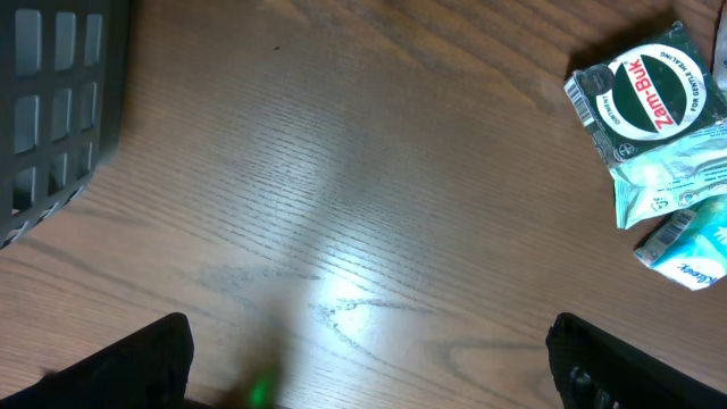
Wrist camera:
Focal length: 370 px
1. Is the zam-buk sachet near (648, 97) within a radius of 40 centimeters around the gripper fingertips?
Yes.
